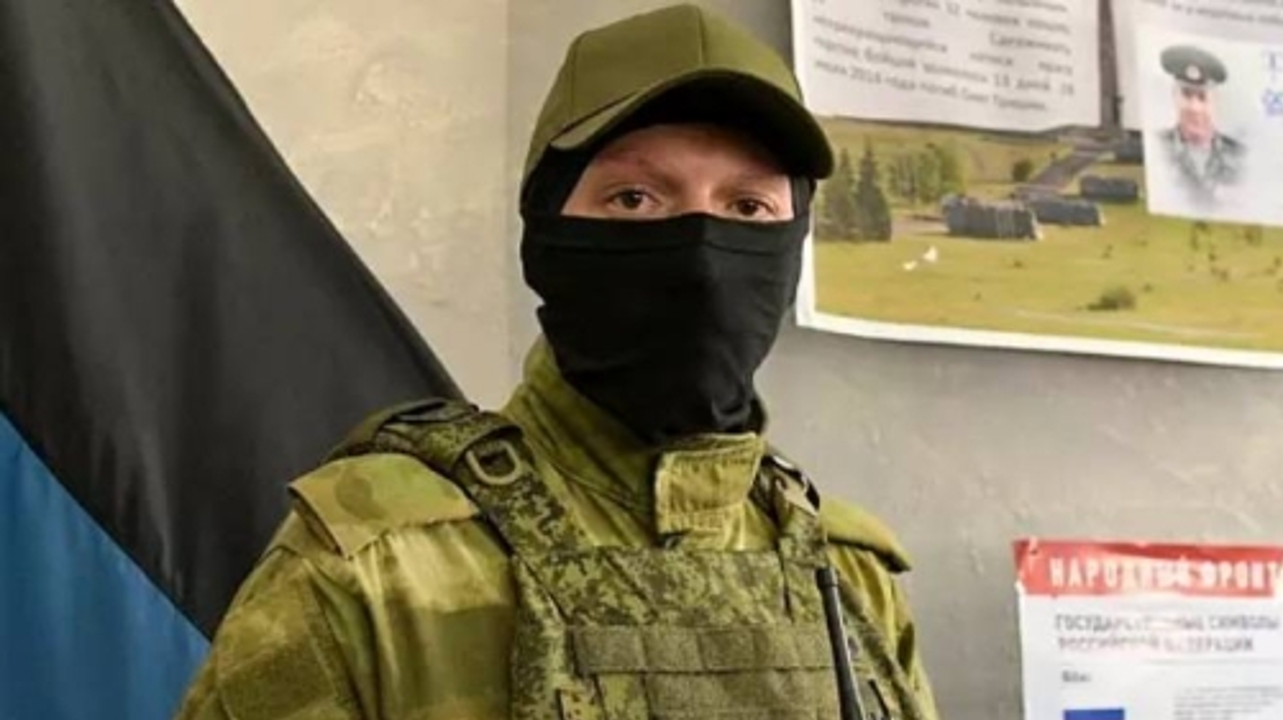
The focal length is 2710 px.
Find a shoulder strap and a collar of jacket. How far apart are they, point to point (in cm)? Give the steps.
Shoulder strap: at (475, 467), depth ≈ 164.0 cm
Collar of jacket: at (631, 459), depth ≈ 169.2 cm
Gap across the image ≈ 9.2 cm
Depth gap = 169.2 − 164.0 = 5.2 cm
Total distance = √(gap across the image² + depth gap²) = √(9.2² + 5.2²) = 10.6 cm
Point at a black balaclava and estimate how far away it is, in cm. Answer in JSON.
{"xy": [659, 298], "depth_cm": 166.0}
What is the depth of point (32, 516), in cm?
184.1
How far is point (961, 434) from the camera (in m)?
2.277
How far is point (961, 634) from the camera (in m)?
2.242
